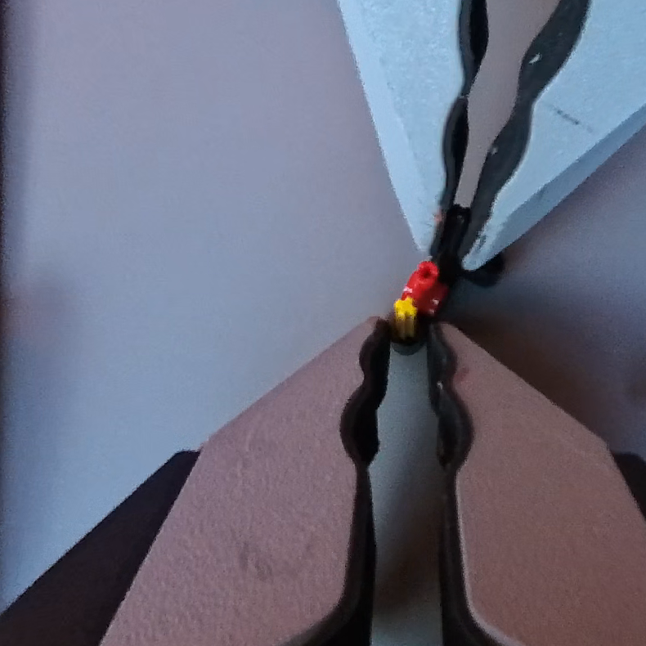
### Depth of the grey table at pixel x=153, y=114 minus depth of the spot at x=314, y=590?
around 10.9cm

### How far do you reckon the grey table at pixel x=153, y=114 is from the spot at x=314, y=590?
around 14.2cm

### Taking depth into account, what's the distance between the spot at x=116, y=266 and the spot at x=421, y=567?
around 10.1cm

### The spot at x=208, y=43 — depth?
around 18.7cm

### Quick sanity check: the spot at x=116, y=237 more than 8cm out from the camera?
yes

### For this image, determine the depth of the spot at x=421, y=567.
around 13.6cm

### what is distance between the spot at x=208, y=43 and the spot at x=116, y=237
around 5.8cm

### the depth at the spot at x=116, y=266?
around 16.8cm

